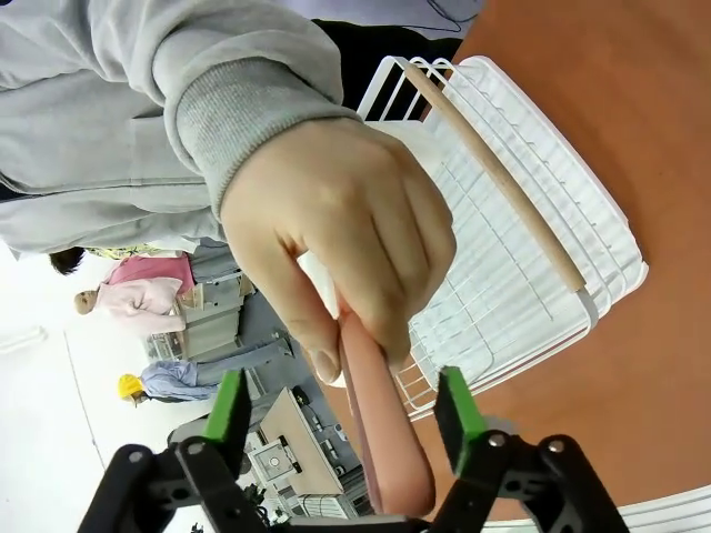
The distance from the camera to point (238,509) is 8.1cm.
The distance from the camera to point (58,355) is 346.7cm.
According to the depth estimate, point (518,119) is 38.9cm from the camera.
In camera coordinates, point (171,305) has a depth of 252.9cm.
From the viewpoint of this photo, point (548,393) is 47.8cm away.
